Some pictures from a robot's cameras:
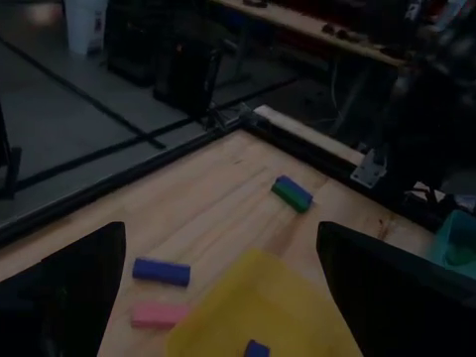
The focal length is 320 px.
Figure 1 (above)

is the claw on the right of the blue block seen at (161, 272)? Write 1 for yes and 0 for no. 1
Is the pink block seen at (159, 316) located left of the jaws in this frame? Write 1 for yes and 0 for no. 1
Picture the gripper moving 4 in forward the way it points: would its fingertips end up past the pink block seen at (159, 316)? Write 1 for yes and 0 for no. 0
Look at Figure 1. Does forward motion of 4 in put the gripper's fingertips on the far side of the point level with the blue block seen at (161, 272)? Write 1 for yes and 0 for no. 0
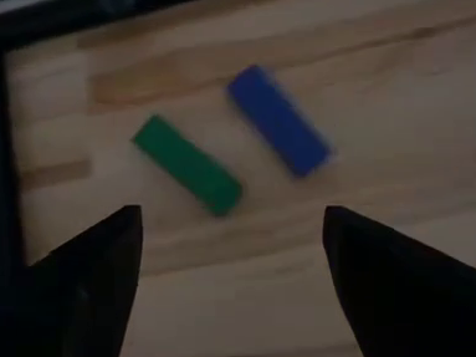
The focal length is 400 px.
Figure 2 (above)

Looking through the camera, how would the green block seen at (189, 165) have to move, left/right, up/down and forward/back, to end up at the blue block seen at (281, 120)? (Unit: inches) right 2.3, up 1.1 and back 0.1
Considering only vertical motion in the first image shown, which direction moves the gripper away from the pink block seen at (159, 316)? up
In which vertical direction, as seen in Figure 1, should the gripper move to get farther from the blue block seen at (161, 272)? up
